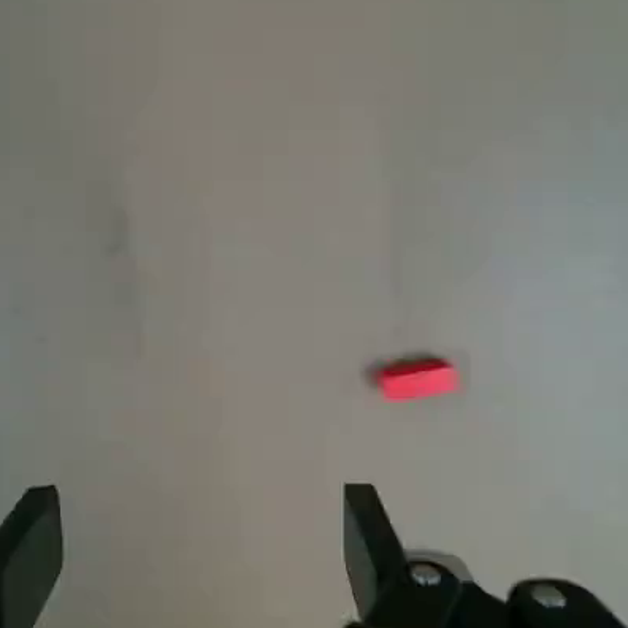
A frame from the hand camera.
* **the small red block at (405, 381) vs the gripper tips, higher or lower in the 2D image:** Higher.
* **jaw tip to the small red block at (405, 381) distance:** 144 mm.
